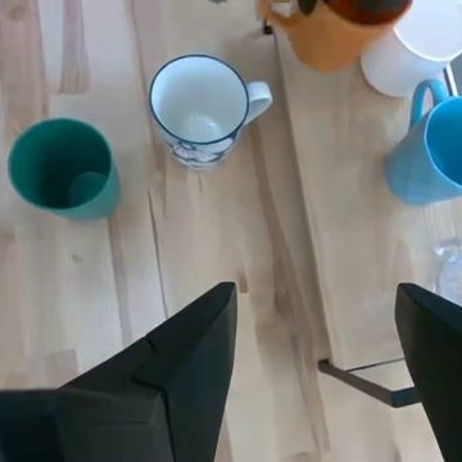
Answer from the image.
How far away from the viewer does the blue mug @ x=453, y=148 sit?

Roughly 41.9 cm.

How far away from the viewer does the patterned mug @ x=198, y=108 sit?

Roughly 39.8 cm.

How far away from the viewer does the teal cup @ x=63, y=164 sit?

Roughly 39.8 cm.

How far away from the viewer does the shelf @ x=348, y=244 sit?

Roughly 43.1 cm.

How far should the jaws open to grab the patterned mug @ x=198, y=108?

8.9 cm

